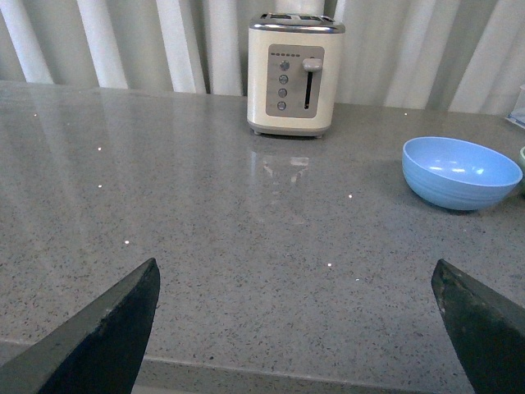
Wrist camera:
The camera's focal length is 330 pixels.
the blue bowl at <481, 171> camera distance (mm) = 435
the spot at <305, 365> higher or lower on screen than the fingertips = lower
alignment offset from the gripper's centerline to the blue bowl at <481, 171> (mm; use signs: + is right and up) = [287, -114]
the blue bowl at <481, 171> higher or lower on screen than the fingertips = higher
